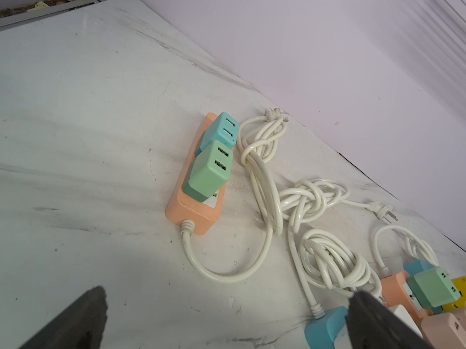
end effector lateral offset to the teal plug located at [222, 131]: left by 0.8 centimeters
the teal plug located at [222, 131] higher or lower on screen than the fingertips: higher
